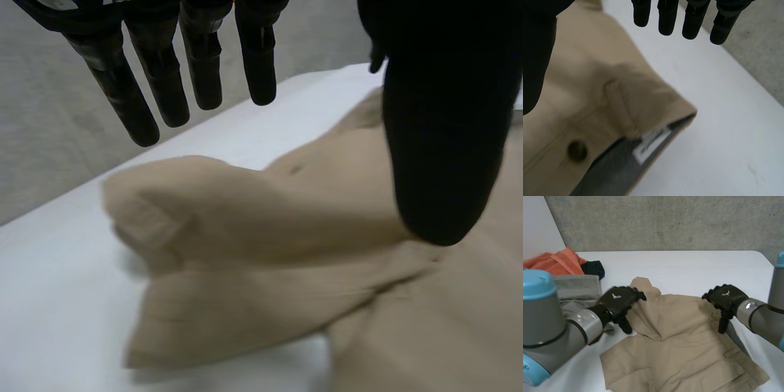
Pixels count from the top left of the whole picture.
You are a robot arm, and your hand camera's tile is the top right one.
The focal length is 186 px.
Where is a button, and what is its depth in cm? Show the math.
Position in the image: (578, 150)
Edges: (567, 151), (587, 151)
Size in pixels = 587 - 567 = 20 px
Real size ≈ 1.8 cm
Distance = focal length * real size / size in pixels = 186 * 1.8 / 20 = 16.7 cm
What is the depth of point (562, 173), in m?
0.156
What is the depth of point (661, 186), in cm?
20.3
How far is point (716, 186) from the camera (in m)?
0.239
